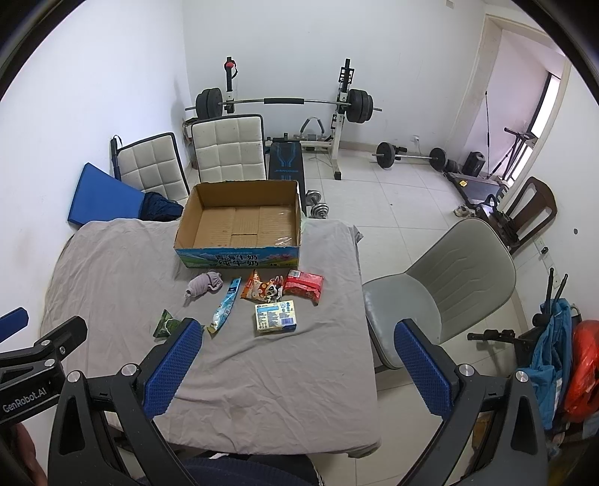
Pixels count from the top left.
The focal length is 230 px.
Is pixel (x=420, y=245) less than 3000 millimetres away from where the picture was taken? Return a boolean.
True
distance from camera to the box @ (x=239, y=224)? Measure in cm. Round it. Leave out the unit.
70
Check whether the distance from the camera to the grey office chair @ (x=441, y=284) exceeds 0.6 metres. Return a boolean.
True
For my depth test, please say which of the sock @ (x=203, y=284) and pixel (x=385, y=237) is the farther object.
pixel (x=385, y=237)
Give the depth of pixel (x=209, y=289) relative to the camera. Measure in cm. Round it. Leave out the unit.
58
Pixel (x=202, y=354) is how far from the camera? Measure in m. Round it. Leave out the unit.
0.48
